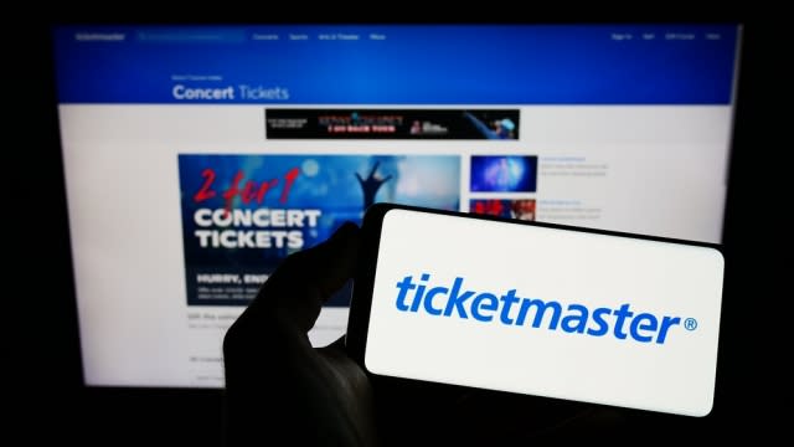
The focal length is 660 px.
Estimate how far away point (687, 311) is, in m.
0.313
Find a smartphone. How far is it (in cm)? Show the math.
Location: (536, 308)
Endpoints: (354, 282), (718, 330)
Size in the image = √((718 - 354)² + (330 - 282)²) = 367 px
Real size ≈ 17.1 cm
Depth = focal length · real size / size in the image = 660 · 17.1 / 367 = 30.8 cm
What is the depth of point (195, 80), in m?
0.424
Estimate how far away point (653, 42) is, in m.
0.415
